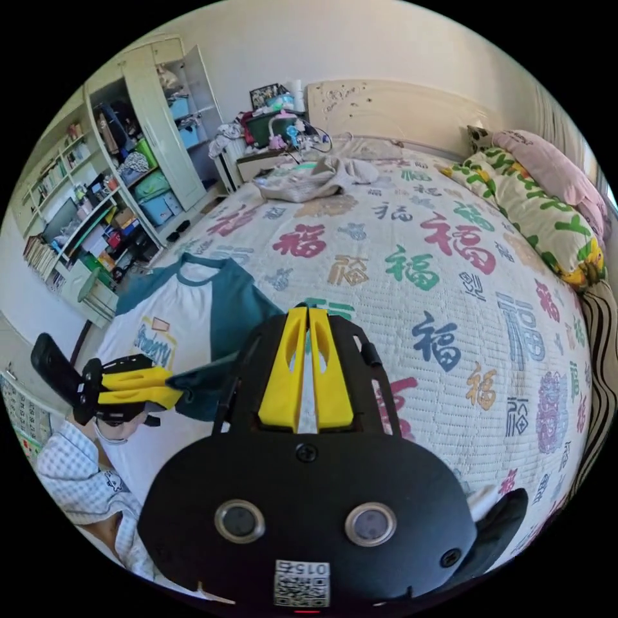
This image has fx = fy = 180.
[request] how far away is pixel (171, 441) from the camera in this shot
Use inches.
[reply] About 9.1 in.
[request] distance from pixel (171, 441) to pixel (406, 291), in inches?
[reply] I get 21.3 in.
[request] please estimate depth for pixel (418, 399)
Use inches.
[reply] Approximately 8.7 in.
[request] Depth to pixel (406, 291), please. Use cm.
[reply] About 31.1 cm.
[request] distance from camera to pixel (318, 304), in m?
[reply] I'd say 0.330 m.
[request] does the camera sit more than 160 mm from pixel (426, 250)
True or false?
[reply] True
